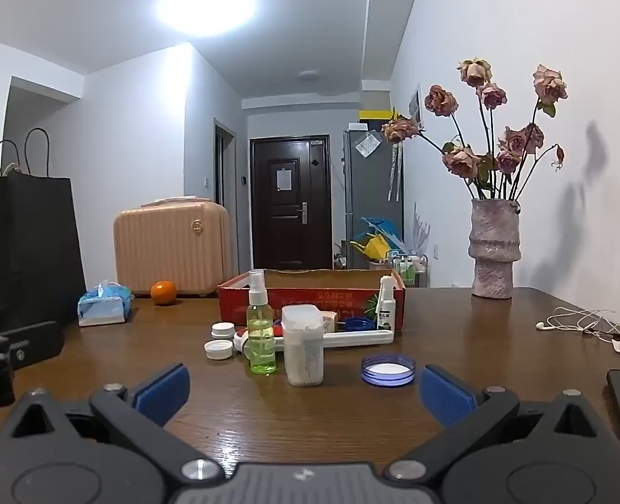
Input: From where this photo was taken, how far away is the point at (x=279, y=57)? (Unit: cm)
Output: about 347.7 centimeters
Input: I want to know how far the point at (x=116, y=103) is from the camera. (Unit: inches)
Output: about 116.8 inches
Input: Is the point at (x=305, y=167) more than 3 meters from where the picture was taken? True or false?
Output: true
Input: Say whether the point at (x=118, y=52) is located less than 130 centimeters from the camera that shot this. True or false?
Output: false
